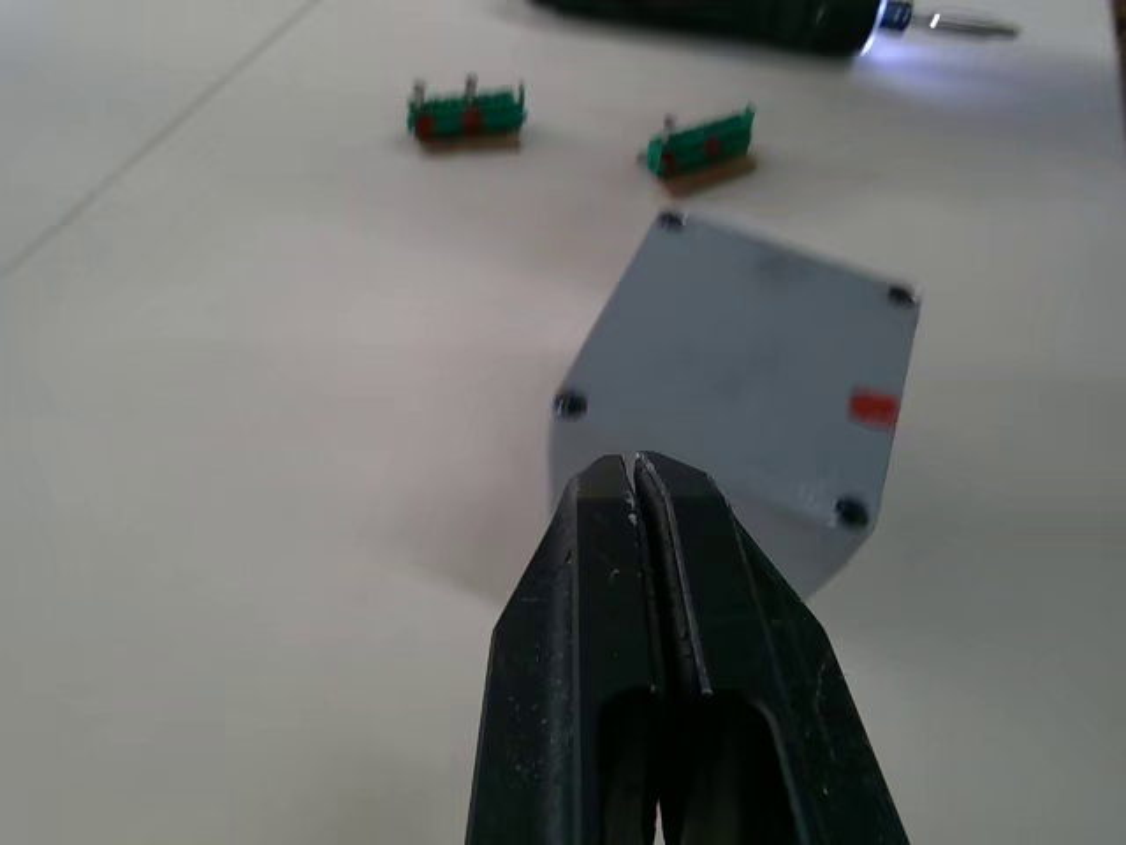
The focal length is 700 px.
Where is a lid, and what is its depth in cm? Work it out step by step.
Position in the image: (757, 344)
Edge pixels: (581, 348), (890, 451)
Size in pixels = √((890 - 581)² + (451 - 348)²) = 326 px
True size ≈ 7.0 cm
Distance from the camera = focal length · true size / size in pixels = 700 · 7.0 / 326 = 15.0 cm
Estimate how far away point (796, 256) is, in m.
0.172
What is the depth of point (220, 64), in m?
0.323
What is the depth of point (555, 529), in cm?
7.5
